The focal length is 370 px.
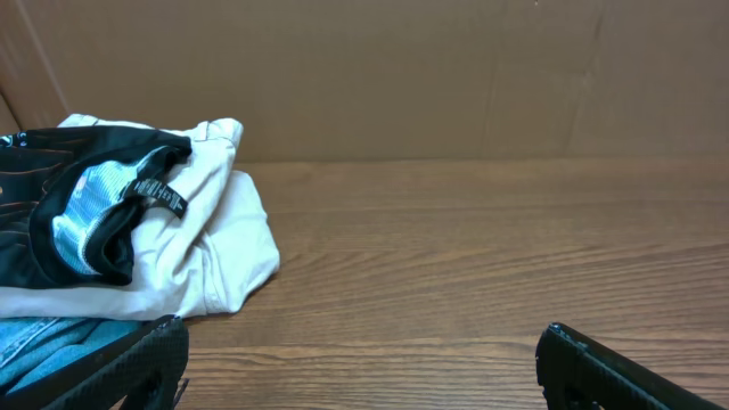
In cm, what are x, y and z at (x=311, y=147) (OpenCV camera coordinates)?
(-8.9, -9.6, 61.0)

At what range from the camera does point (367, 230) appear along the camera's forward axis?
44.1 cm

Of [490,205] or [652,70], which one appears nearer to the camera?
[490,205]

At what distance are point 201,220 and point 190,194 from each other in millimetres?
29

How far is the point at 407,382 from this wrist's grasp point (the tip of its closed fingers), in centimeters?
19.9

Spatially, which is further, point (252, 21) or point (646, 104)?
point (646, 104)

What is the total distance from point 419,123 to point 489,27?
16.7 centimetres

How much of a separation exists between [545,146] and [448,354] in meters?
0.462

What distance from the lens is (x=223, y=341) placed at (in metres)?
0.300

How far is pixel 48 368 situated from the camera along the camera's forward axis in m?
0.250

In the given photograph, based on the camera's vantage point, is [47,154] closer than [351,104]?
Yes

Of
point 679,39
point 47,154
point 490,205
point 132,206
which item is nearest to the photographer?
point 132,206

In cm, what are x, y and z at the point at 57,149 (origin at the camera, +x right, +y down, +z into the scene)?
(-28.4, -5.2, 33.8)

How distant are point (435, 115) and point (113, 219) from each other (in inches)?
18.01

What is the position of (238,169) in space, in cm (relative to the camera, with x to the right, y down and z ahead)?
(-20.6, -6.0, 59.9)

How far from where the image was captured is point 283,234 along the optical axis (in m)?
0.434

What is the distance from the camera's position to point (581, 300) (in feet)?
1.109

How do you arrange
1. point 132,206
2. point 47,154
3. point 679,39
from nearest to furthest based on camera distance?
point 132,206 < point 47,154 < point 679,39

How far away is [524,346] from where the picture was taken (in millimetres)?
293

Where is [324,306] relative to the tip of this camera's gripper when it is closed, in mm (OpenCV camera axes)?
(-36, 57, 237)

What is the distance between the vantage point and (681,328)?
0.308m

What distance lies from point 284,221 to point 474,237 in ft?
0.753

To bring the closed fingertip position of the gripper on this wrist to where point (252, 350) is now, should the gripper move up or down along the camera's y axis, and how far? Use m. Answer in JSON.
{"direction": "down", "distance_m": 0.081}

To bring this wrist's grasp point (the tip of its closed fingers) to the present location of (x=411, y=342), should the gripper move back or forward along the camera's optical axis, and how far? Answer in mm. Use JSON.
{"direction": "forward", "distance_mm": 203}

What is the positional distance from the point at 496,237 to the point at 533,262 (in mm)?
53

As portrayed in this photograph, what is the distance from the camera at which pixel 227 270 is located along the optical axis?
13.28 inches

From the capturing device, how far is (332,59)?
0.541m
